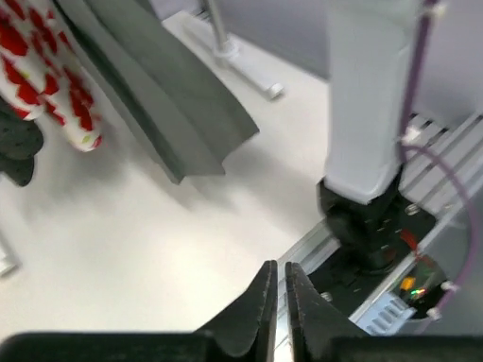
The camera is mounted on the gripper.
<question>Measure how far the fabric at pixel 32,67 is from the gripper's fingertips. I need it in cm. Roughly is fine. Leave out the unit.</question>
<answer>40</answer>
